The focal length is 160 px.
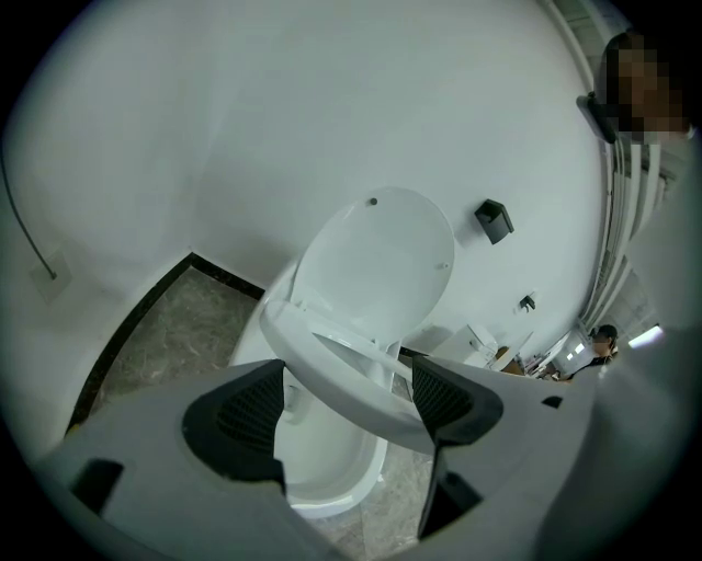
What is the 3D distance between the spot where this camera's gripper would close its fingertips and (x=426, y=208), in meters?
0.36

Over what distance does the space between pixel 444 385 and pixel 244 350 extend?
0.33 meters

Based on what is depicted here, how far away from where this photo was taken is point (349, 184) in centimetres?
54.5

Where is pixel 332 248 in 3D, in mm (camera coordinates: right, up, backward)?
(-39, 67, -361)

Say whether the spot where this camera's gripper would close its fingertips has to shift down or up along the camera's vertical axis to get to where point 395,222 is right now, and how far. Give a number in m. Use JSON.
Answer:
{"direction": "up", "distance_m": 0.179}

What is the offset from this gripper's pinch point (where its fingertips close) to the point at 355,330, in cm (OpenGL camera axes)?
(0.7, -9.2, -33.9)

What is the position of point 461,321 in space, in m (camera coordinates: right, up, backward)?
(0.829, -0.325, -1.087)

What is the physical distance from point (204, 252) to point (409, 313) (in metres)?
0.92

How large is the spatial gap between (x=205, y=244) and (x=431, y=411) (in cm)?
93.0

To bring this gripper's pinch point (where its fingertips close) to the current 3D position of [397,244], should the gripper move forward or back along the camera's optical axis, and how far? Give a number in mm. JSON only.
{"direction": "forward", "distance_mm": 269}

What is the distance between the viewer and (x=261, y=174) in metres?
0.49

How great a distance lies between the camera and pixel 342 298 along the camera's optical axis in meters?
0.42

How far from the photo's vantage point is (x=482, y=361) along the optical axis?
2.824 feet

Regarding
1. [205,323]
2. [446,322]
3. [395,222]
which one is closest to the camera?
[395,222]

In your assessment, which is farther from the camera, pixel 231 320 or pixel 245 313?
pixel 245 313

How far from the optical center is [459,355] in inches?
32.01

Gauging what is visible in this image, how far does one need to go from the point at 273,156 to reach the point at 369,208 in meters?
0.42

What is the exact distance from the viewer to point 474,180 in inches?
20.84

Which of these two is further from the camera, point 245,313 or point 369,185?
point 245,313

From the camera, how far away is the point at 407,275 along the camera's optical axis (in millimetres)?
410

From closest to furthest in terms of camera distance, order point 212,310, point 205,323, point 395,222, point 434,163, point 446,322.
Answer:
point 395,222
point 434,163
point 205,323
point 212,310
point 446,322

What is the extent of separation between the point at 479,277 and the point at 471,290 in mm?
102

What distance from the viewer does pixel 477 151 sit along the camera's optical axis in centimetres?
45.7

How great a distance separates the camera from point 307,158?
1.570 feet

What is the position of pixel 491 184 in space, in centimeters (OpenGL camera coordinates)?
(61.7, 41.1, -53.4)

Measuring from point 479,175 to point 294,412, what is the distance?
110.7 cm
